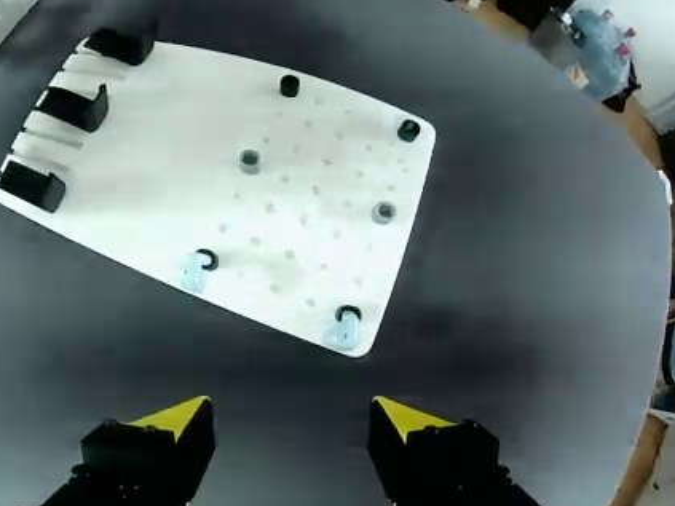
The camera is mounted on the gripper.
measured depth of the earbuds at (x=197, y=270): 17 centimeters
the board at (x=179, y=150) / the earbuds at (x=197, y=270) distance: 8 centimeters
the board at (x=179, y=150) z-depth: 18 centimeters
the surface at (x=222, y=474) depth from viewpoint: 16 centimeters
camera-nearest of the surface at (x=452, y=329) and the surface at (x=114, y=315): the surface at (x=114, y=315)
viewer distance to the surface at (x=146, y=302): 17 centimeters
